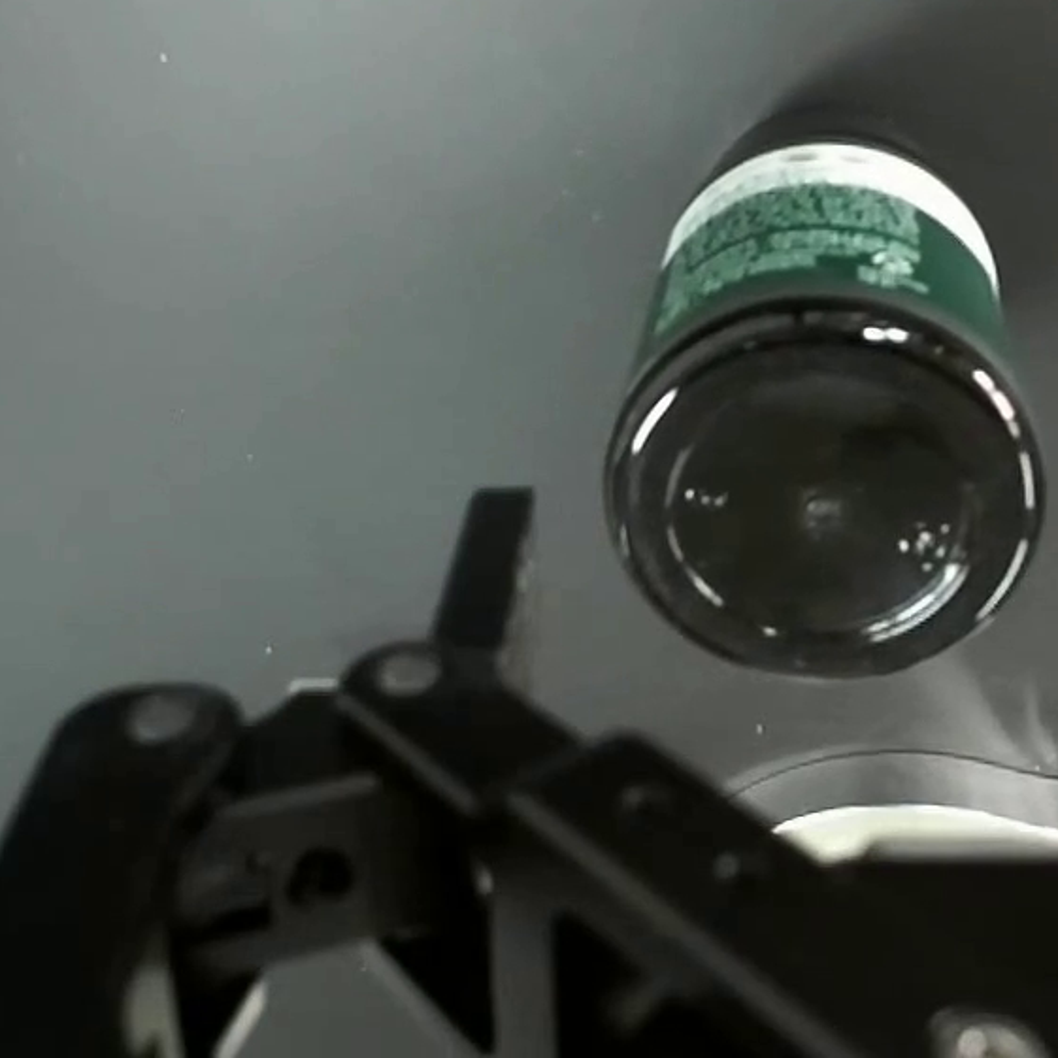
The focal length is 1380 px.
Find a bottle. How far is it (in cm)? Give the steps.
Location: (825, 479)
Edge pixels: (641, 345), (1040, 461)
Span in pixels = sqrt((1040 - 641)^2 + (461 - 345)^2) = 416 px
Actual span: about 5.7 cm
Distance = focal length * actual span / span in pixels = 1380 * 5.7 / 416 = 18.9 cm
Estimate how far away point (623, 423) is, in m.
0.192
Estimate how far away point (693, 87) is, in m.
0.296
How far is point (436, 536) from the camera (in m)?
0.357
